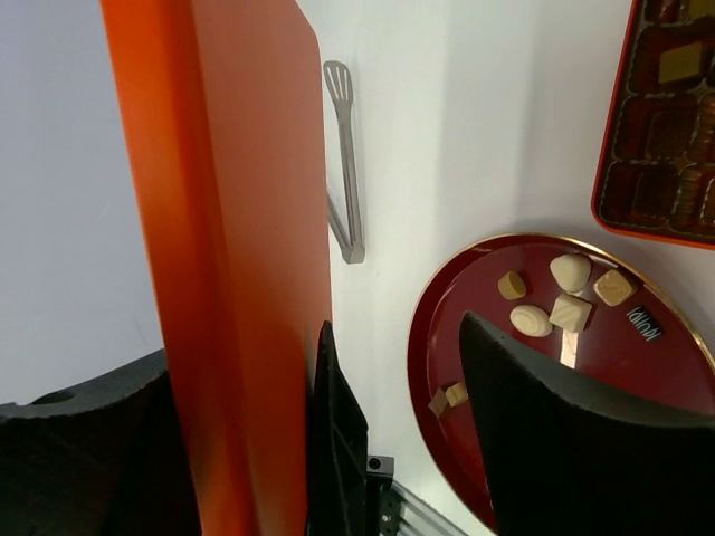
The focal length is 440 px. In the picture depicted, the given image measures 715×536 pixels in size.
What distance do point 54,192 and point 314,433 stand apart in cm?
65.6

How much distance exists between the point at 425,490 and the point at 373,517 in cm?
37.0

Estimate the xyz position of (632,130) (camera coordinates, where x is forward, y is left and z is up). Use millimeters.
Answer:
(296, -187, 94)

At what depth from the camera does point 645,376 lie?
0.34 m

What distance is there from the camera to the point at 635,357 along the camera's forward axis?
340mm

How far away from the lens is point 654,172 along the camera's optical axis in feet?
0.95

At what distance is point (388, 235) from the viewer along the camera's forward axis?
0.56 meters

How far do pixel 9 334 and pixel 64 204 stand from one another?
201 mm

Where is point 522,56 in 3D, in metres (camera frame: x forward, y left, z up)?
(0.398, -0.150, 0.194)

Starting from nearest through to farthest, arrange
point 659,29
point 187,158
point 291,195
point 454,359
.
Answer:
point 187,158, point 291,195, point 659,29, point 454,359

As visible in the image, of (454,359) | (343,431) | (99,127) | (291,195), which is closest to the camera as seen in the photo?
(291,195)

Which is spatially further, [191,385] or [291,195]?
[291,195]

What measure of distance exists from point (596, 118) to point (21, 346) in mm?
779

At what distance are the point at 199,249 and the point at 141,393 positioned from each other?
0.098ft

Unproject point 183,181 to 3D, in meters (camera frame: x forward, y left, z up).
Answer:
(0.070, 0.028, 0.014)

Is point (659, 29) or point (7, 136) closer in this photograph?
point (659, 29)

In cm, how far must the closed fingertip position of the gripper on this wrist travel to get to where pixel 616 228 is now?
23.7

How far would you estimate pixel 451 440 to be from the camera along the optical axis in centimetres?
49.4

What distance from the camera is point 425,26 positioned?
0.48 m

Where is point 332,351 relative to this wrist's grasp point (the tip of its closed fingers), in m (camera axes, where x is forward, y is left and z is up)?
(0.018, 0.007, -0.014)

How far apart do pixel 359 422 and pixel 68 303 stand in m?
0.64

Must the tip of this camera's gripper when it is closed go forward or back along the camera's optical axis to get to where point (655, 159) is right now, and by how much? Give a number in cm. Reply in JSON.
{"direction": "forward", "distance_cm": 14.0}

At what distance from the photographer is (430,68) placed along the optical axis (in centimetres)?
48.4

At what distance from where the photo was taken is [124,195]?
0.69 metres

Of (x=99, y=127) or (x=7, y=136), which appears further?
(x=99, y=127)

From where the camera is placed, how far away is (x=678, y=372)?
317 mm

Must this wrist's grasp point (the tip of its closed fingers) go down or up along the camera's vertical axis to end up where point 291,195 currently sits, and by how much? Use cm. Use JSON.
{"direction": "up", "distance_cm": 4.0}
